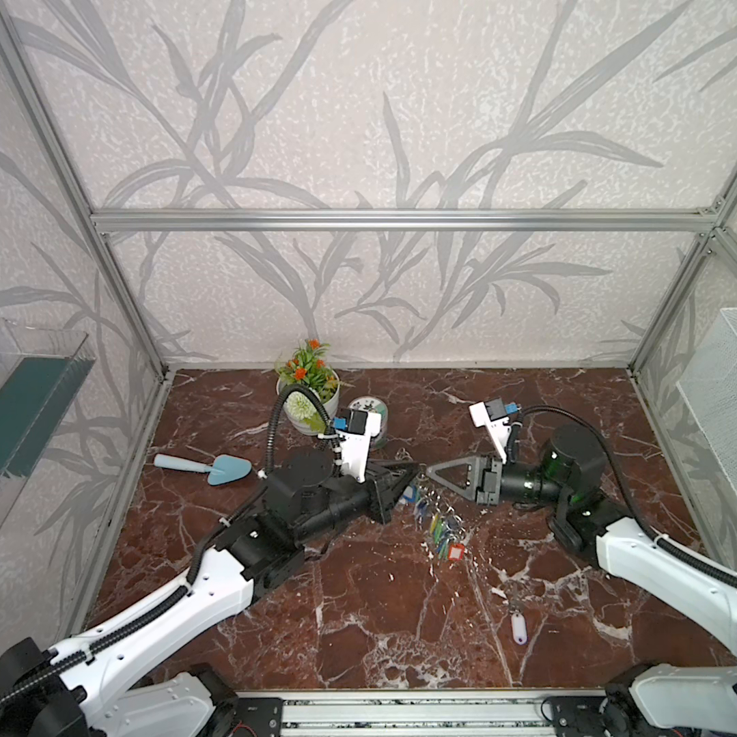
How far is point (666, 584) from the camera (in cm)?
52.9
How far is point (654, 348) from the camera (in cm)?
120.7
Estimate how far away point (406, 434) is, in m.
1.112
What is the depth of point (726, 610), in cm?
46.4
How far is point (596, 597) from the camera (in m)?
0.880
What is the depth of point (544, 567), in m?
0.914
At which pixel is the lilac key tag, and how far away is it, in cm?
(519, 627), 84.9 cm
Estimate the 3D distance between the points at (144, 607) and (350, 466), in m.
0.282
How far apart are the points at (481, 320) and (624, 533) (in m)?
0.706
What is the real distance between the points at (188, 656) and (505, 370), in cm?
90.3
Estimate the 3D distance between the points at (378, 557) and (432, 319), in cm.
57.0
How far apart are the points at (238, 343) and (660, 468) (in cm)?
99.6
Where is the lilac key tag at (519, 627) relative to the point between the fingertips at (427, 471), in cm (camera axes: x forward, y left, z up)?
12.5, -16.7, -27.8
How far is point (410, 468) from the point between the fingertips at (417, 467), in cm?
1.8
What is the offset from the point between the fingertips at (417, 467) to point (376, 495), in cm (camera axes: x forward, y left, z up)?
-8.6, 5.9, -2.5
